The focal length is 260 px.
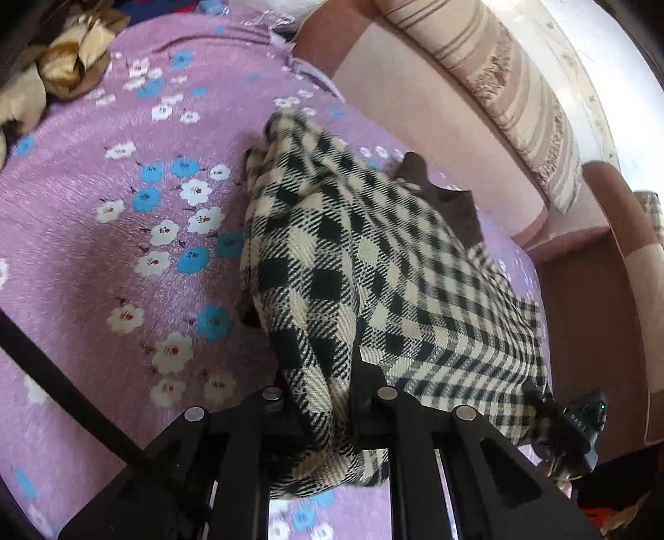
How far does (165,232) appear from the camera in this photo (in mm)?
148

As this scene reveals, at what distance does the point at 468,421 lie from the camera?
61 mm

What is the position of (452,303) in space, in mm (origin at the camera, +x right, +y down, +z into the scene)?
(105, 22, 201)

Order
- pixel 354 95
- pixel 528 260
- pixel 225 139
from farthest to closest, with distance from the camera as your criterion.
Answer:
pixel 528 260
pixel 354 95
pixel 225 139

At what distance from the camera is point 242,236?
18.1 centimetres

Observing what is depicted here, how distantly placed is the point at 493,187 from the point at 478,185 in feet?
0.146

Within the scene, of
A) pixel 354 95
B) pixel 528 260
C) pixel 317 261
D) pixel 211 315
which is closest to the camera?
pixel 317 261

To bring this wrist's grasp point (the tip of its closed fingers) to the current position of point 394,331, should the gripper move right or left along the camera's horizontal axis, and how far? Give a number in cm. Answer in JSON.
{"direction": "right", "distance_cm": 4.0}

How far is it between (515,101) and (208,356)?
637 mm

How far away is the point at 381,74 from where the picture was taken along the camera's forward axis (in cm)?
34.2

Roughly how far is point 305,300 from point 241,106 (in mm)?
258

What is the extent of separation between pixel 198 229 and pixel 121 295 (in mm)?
73

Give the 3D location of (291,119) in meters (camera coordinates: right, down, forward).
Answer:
(-0.031, -0.125, 0.172)

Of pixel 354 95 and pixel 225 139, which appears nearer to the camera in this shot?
pixel 225 139

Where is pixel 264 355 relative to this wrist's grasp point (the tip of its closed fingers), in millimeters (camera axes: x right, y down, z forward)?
(-43, 17, 28)

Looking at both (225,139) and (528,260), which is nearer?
(225,139)

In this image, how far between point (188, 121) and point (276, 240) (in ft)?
0.646

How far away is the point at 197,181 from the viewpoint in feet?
0.569

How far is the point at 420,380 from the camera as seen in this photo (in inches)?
6.63

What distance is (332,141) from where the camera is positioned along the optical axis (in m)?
0.196

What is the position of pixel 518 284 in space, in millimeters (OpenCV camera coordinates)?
(447, 18, 486)

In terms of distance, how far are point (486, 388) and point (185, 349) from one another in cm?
28.3

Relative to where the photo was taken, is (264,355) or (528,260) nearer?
(264,355)

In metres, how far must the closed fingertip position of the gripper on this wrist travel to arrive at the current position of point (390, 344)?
0.041

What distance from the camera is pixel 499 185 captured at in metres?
0.482

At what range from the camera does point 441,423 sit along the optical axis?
0.067 meters

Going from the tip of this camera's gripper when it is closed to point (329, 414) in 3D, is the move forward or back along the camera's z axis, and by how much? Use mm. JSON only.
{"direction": "back", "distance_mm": 53}
